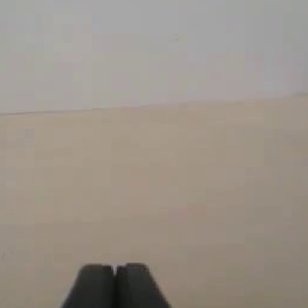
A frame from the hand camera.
Q1. Point (176, 91) vs point (214, 193): is the first one nearer the camera? Return a boolean.
A1. False

Q2. Point (260, 109) vs point (258, 276): is the first one nearer the camera? Return a boolean.
A2. False

Q3. camera to point (67, 109) distance pls
[inches]
A3. The depth is 26.5 in.

